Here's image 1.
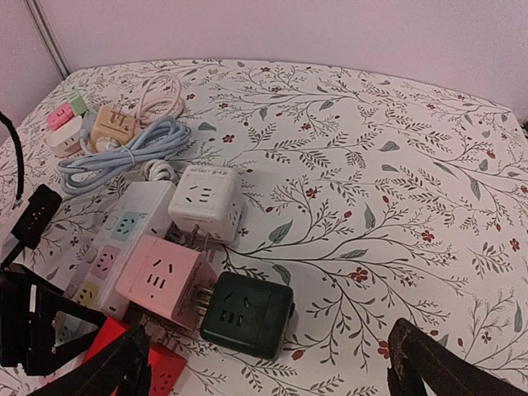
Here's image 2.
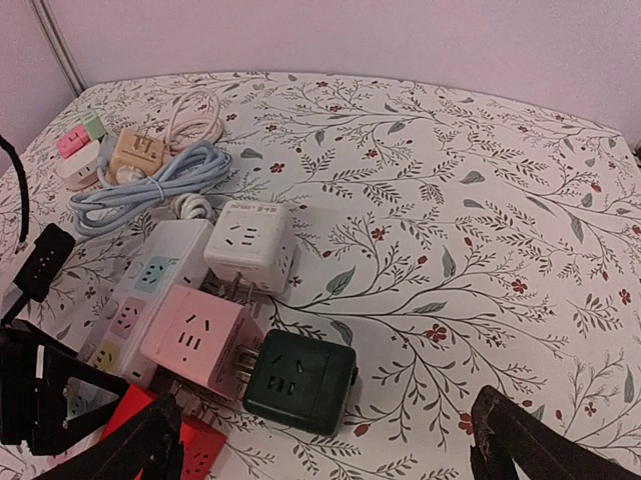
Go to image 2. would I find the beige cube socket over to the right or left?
left

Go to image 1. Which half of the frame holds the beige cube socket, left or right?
left

